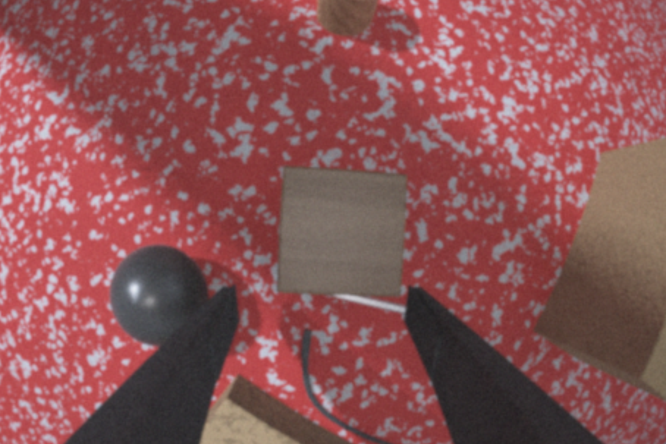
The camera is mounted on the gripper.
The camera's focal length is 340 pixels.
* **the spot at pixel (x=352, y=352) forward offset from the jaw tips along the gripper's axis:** 0.018 m.
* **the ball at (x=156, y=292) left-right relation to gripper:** Left.
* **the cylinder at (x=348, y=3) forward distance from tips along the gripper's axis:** 0.035 m.
